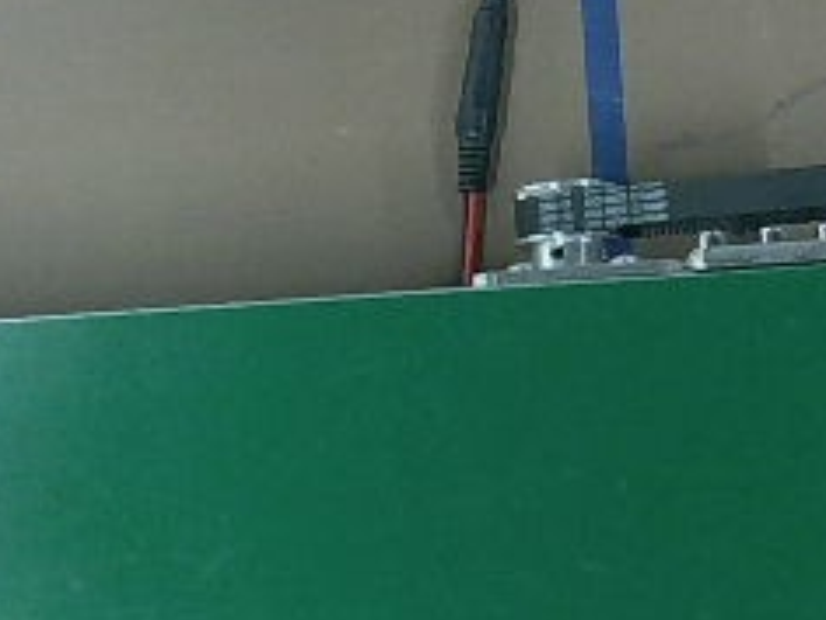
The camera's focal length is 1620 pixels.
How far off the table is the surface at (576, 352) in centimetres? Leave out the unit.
6.5

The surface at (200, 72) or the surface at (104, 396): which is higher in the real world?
surface at (104, 396)

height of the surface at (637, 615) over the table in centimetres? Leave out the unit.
6.5

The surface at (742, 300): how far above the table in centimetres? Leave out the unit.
6.6

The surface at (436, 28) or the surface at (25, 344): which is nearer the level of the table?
surface at (436, 28)

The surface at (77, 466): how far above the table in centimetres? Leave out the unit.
6.4

